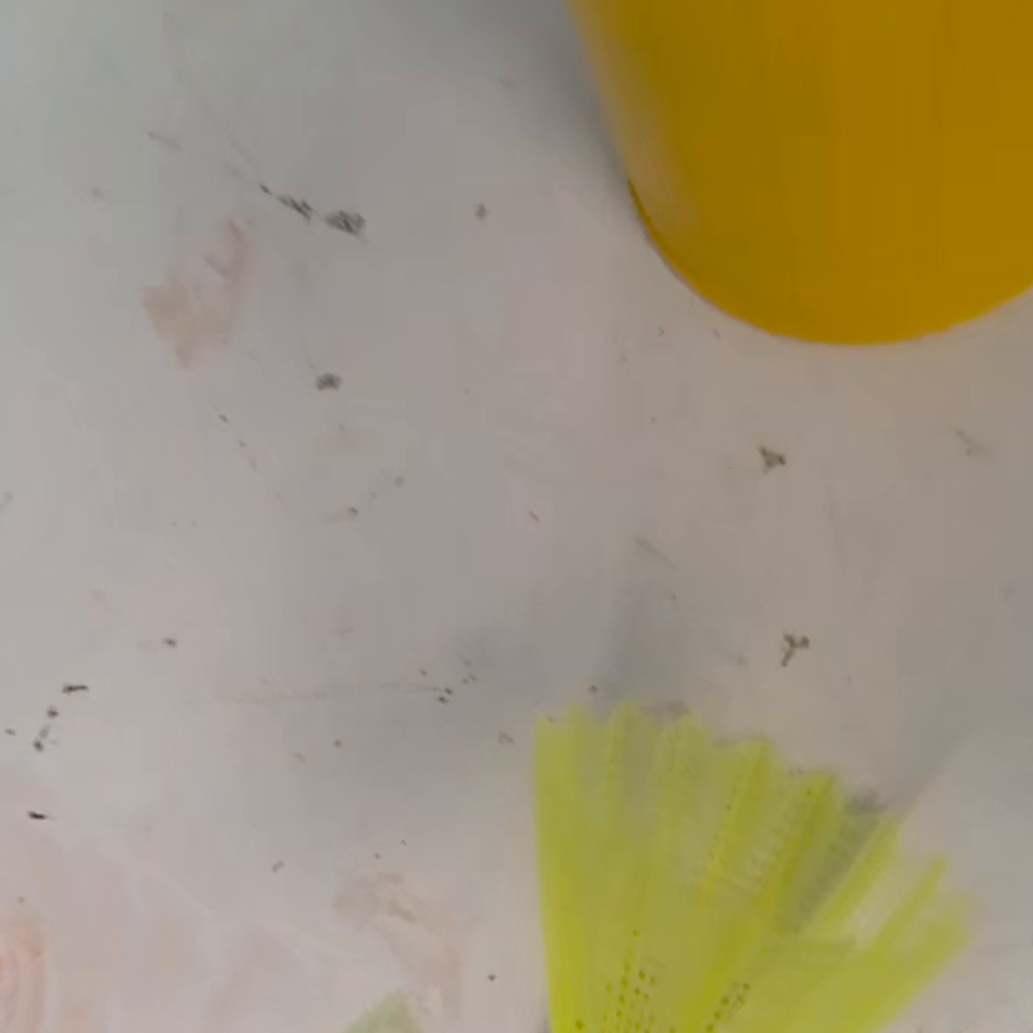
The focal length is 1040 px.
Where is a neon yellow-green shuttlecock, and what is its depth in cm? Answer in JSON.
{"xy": [754, 931], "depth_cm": 17.2}
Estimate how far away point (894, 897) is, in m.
0.171
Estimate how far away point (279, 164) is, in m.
0.233
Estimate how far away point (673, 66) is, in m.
0.137
